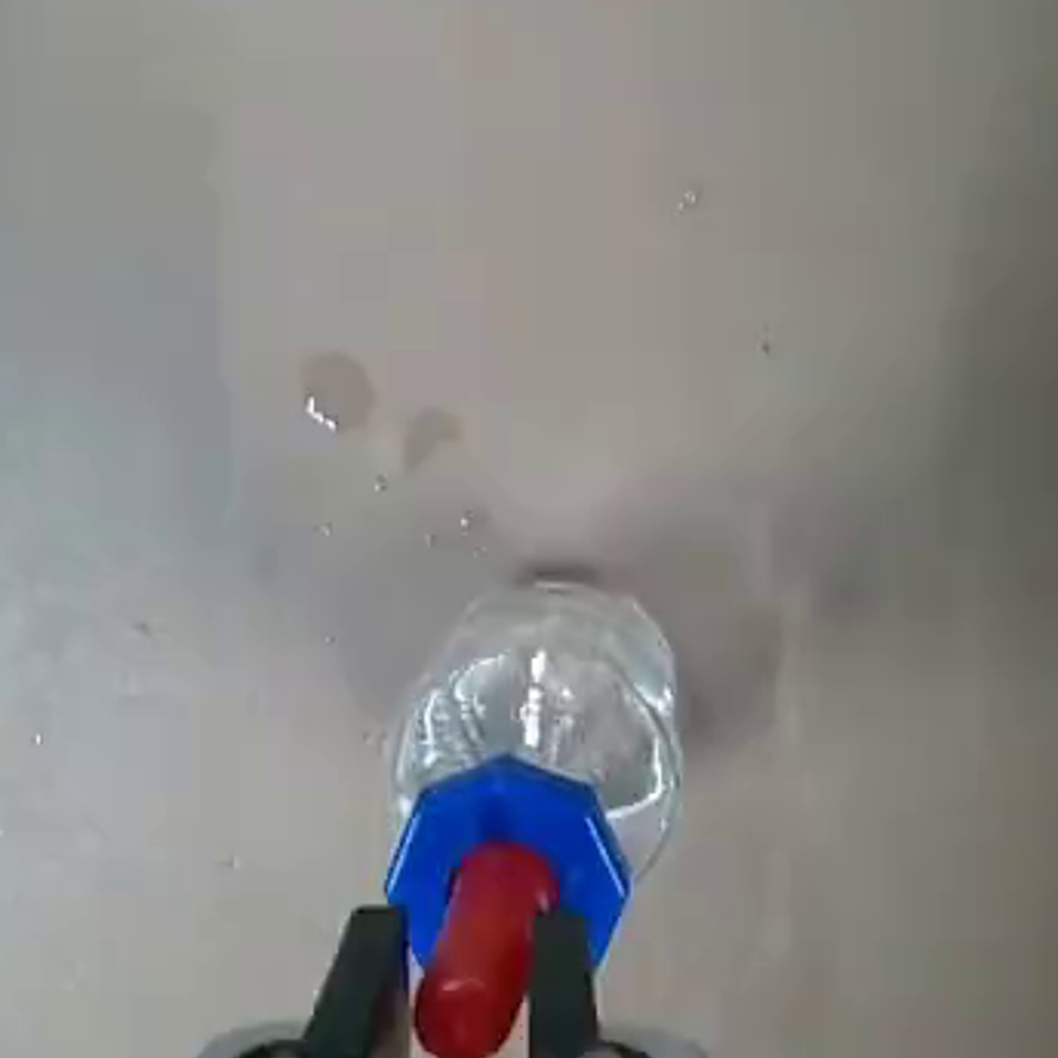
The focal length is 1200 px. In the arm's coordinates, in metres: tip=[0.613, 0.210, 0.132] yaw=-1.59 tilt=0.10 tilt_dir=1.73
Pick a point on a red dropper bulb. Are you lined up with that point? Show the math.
Red dropper bulb: at (462, 1010)
Going straight down, the gripper lands at: (473, 969)
Error right in the image: about 0.001 m
Error up in the image: about 0.001 m
Image right, in the arm's axes = (cos(yaw), sin(yaw)) = (cos(-1.59), sin(-1.59)) = (-0.019, -1.000)
Image up, in the arm's axes = (-sin(yaw), cos(yaw)) = (1.000, -0.019)
Move = error right * image right + error up * image up = 0.001 * (-0.019, -1.000) + 0.001 * (1.000, -0.019) = (0.001, -0.001) m
New position = tip + move = (0.613, 0.210) + (0.001, -0.001) = (0.614, 0.209) m
Length of the move = sqrt(0.001^2 + (-0.001)^2) = 0.001 m
Lined up (within 0.02 m)? 0.001 < 0.02, so yes
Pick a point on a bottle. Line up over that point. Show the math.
Bottle: at (552, 678)
Going straight down, the gripper lands at: (473, 969)
Error right in the image: about 0.005 m
Error up in the image: about 0.022 m
Image right, in the arm's axes = (cos(yaw), sin(yaw)) = (cos(-1.59), sin(-1.59)) = (-0.019, -1.000)
Image up, in the arm's axes = (-sin(yaw), cos(yaw)) = (1.000, -0.019)
Move = error right * image right + error up * image up = 0.005 * (-0.019, -1.000) + 0.022 * (1.000, -0.019) = (0.022, -0.005) m
New position = tip + move = (0.613, 0.210) + (0.022, -0.005) = (0.635, 0.205) m
Length of the move = sqrt(0.022^2 + (-0.005)^2) = 0.023 m
Lined up to begin with (within 0.02 m)? 0.023 >= 0.02, so no
